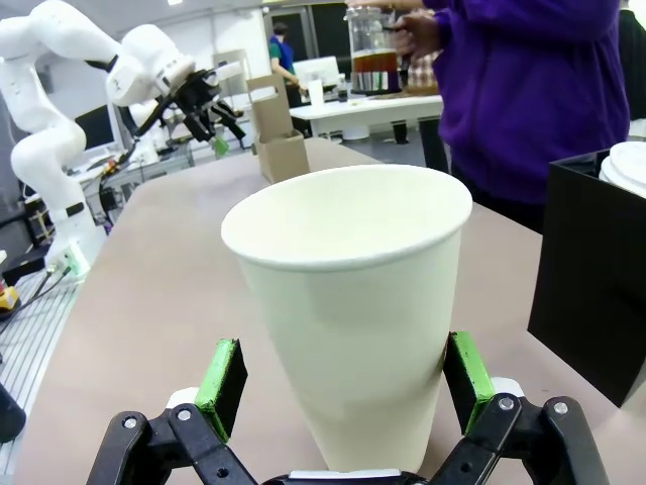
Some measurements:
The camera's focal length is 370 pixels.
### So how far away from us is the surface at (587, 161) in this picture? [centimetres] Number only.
22.4

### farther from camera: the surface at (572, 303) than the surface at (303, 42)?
No

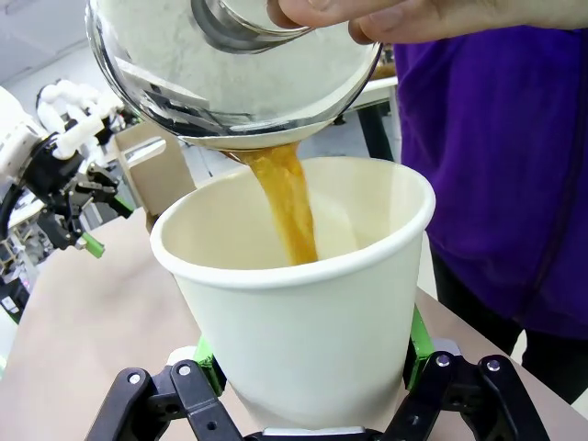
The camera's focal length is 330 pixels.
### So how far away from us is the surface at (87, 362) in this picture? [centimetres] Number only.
35.2

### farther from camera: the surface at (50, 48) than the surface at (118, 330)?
Yes

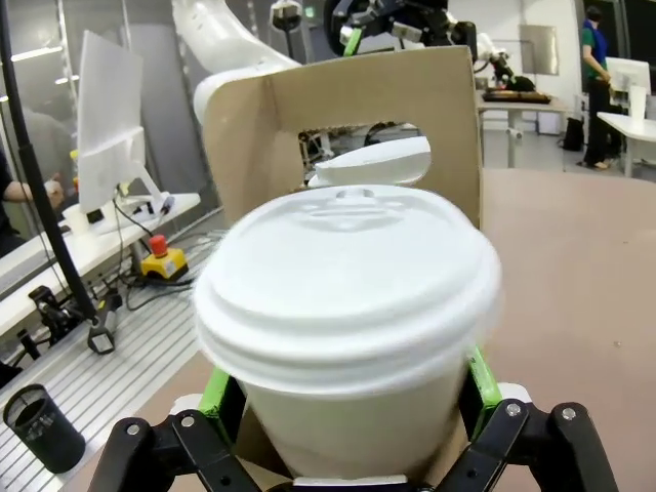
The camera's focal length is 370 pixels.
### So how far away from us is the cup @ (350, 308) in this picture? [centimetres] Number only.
6.6

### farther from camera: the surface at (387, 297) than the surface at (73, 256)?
No

